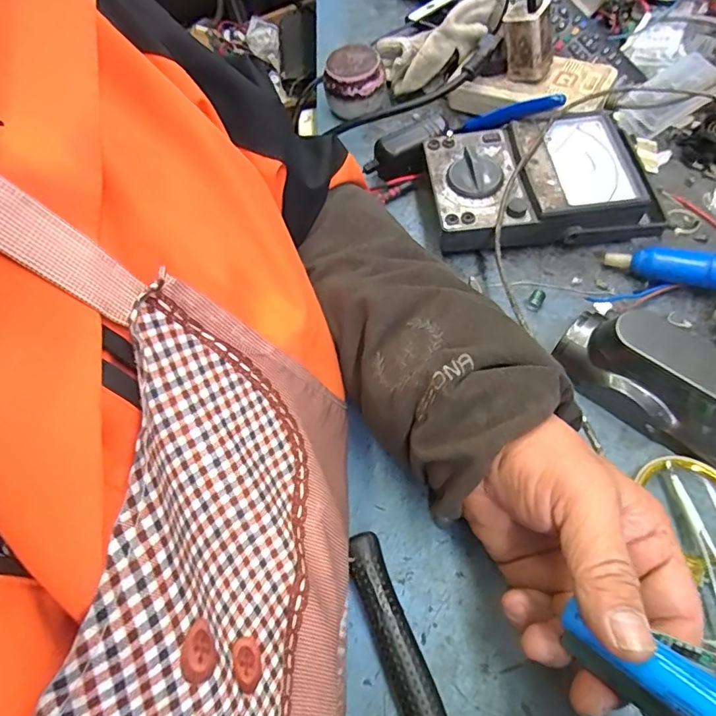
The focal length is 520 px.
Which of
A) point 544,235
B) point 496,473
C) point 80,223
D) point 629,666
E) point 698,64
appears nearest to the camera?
point 80,223

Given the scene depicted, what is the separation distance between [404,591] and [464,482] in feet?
0.331

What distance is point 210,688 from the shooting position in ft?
0.514

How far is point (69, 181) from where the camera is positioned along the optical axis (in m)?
0.171

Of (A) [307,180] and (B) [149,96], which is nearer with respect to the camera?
(B) [149,96]

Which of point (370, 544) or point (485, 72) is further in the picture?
point (485, 72)

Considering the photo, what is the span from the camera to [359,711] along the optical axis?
289 mm

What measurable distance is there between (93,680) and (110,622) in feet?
0.045

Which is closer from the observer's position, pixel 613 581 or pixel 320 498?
pixel 613 581

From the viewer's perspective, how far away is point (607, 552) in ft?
0.685

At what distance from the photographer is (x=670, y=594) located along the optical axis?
0.765 feet

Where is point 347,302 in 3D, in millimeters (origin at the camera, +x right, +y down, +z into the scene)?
(-6, -34, 315)

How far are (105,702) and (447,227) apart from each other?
0.372m

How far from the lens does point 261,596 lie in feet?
0.645

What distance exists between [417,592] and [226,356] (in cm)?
20.0

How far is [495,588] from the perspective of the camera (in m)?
0.314

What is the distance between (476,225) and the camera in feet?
1.383

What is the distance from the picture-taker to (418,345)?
286mm

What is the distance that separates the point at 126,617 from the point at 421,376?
0.574ft

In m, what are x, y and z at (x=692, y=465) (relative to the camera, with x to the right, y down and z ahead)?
(0.217, 0.070, 0.337)

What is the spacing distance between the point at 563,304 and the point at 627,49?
1.061 ft

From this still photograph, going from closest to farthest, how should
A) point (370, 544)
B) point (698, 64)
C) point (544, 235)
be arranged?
point (370, 544) → point (544, 235) → point (698, 64)

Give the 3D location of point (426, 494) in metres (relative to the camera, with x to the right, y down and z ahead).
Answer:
(0.046, 0.091, 0.346)
